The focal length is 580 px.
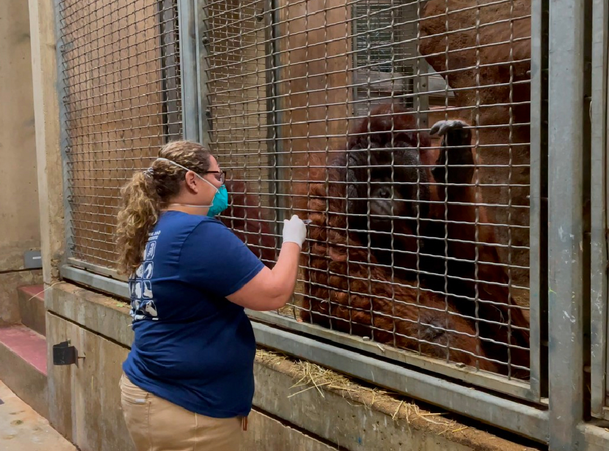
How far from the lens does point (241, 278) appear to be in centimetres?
190

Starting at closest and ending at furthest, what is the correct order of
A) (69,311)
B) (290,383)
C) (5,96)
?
(290,383) < (69,311) < (5,96)

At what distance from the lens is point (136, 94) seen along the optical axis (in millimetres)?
4191

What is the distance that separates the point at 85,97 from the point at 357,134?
3.15 metres

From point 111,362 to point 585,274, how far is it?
3.16m

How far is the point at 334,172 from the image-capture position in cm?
274

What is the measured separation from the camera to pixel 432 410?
2039 mm

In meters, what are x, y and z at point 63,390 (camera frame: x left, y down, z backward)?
(1.91, 1.31, -4.61)

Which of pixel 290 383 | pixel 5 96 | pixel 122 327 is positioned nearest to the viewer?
pixel 290 383

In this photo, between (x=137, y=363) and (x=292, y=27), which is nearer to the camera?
(x=137, y=363)

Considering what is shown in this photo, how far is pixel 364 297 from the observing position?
2434 millimetres

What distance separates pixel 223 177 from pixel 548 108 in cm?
122

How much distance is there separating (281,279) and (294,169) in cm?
153

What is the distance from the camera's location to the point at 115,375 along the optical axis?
150 inches

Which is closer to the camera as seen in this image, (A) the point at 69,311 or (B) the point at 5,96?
(A) the point at 69,311

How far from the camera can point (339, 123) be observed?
13.3 feet

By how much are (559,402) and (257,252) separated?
2.01 m

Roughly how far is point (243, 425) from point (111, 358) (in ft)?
6.57

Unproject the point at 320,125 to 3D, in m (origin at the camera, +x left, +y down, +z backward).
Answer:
(-0.11, -0.72, -4.21)

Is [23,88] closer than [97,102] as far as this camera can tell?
No

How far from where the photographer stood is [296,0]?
407cm

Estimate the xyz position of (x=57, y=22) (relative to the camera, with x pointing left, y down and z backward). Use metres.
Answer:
(1.98, -1.62, -4.65)

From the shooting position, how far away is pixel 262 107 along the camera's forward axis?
433 centimetres
